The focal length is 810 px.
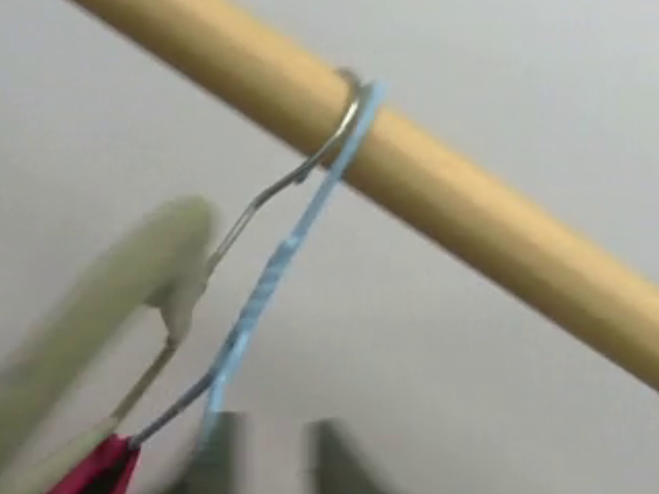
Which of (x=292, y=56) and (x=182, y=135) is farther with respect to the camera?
(x=182, y=135)

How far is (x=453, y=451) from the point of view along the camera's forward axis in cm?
52.1

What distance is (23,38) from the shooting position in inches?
19.75

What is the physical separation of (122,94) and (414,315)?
22.8cm

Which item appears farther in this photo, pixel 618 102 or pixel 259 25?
pixel 618 102

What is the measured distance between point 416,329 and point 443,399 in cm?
4.9

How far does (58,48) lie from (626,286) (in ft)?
1.23

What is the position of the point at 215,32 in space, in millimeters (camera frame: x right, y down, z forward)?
(-37, -69, 268)

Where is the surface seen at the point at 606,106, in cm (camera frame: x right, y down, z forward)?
(16.6, -8.3, 50.6)

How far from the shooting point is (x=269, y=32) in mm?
275

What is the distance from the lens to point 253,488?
52.3cm

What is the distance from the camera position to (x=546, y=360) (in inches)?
20.45

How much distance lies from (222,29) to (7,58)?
29.0cm

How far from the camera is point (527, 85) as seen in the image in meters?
0.51

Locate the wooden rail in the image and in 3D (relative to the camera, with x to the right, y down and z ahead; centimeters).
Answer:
(523, 267), at (6.4, 0.7, 27.5)

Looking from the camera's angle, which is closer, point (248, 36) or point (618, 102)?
point (248, 36)

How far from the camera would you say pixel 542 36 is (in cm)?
50.3

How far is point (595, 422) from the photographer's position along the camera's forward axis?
0.52m

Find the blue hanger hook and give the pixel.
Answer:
(275, 267)
